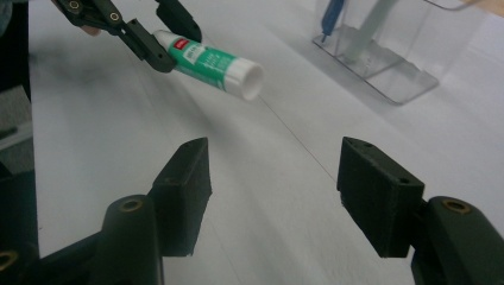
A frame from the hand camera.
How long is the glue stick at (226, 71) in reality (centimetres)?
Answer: Approx. 7.4 cm
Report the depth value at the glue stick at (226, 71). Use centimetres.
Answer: Approx. 16.6 cm
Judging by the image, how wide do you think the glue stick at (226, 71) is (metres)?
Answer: Approx. 0.023 m
